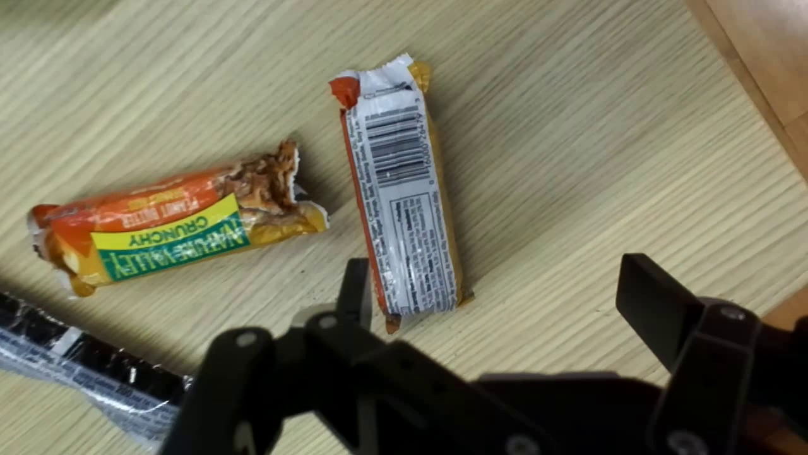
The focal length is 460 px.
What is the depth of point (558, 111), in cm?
22.3
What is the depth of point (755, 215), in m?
0.233
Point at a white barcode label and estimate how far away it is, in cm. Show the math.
Location: (404, 189)
Edges: (381, 90), (420, 312)
Apparent span = √((420 - 381)² + (312 - 90)²) = 225 px
Real span ≈ 10.2 cm
Distance = focal length · real span / apparent span = 460 · 10.2 / 225 = 20.9 cm
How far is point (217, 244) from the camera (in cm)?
20.7
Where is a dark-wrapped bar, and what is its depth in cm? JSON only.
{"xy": [82, 363], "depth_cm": 21.8}
